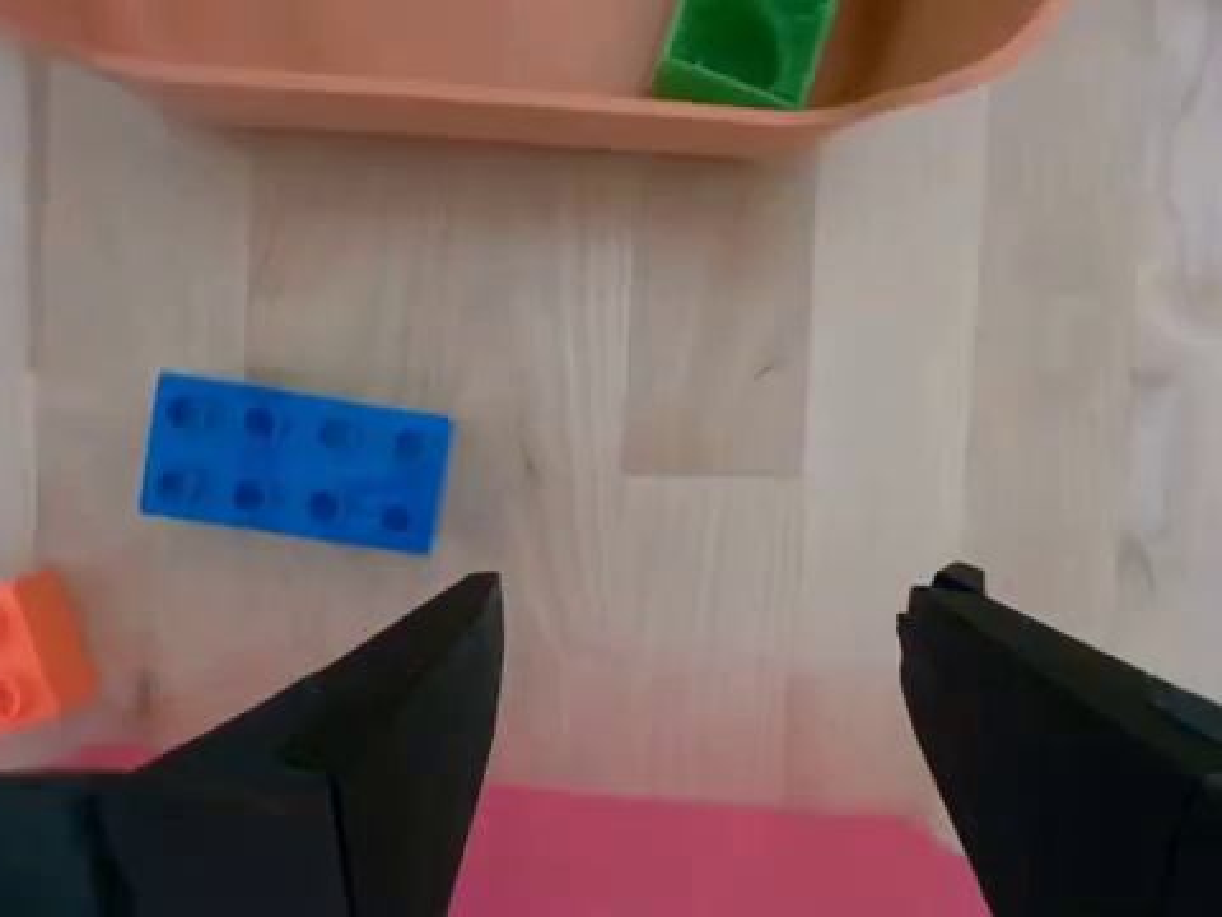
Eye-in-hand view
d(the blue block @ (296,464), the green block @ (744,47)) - 135 mm
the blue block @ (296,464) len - 64 mm
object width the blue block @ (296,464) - 31 mm
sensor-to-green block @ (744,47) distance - 182 mm
